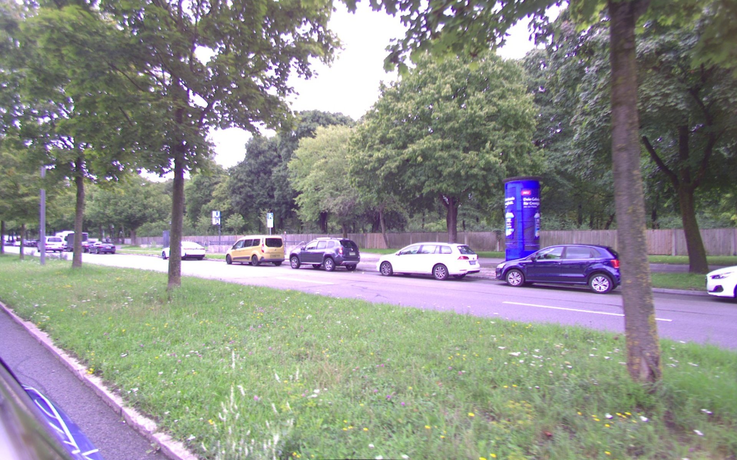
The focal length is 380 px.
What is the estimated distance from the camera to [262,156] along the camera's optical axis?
60.7 metres

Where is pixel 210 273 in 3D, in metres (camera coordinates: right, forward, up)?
(-7.26, 18.27, -2.09)

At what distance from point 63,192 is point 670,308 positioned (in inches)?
1168

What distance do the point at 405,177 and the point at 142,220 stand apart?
52480 mm

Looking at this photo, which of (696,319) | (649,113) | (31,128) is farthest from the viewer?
(31,128)

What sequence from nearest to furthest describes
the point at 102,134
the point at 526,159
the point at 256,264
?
the point at 102,134 → the point at 256,264 → the point at 526,159

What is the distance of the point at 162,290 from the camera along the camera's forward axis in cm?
883

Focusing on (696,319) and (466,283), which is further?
(466,283)

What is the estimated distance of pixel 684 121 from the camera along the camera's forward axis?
36.8 ft

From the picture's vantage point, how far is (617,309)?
8.20 meters

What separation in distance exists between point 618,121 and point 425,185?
1755cm

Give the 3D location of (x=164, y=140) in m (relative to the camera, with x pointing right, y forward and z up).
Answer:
(-3.84, 7.42, 1.66)

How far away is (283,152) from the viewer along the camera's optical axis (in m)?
53.5

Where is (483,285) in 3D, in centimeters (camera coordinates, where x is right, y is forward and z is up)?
(428, 1364, -198)

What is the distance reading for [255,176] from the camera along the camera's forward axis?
204 feet

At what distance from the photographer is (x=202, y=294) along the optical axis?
26.9ft

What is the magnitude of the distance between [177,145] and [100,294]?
12.0 ft

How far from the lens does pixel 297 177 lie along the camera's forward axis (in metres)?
44.2

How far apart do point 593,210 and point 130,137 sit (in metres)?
43.7

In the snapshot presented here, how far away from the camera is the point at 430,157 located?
20264 mm

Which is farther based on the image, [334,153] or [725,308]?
[334,153]

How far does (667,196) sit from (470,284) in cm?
1231

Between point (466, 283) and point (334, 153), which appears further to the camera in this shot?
point (334, 153)
